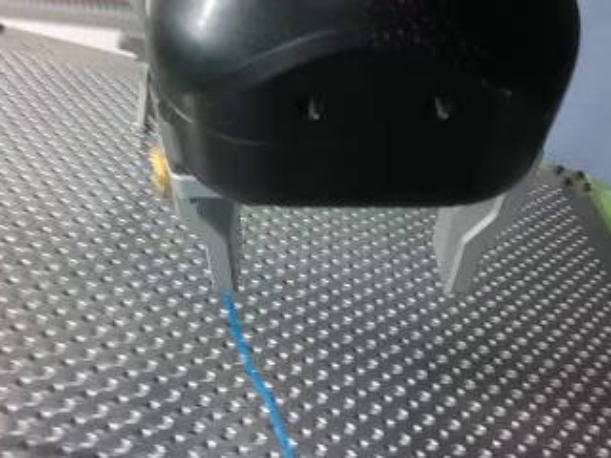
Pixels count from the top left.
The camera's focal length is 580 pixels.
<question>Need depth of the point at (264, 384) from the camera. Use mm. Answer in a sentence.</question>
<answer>It's 398 mm away.</answer>
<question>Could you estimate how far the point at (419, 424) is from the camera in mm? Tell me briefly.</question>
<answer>About 408 mm from the camera.</answer>
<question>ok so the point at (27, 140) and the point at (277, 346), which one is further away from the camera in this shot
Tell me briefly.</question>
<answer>The point at (27, 140).</answer>
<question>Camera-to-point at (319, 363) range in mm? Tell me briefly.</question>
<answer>Around 427 mm.</answer>
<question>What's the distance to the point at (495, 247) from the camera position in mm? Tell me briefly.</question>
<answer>Close to 610 mm.</answer>
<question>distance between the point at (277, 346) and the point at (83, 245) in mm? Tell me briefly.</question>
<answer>roughly 177 mm</answer>
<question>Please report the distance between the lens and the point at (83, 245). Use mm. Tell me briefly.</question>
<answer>461 mm or so.</answer>
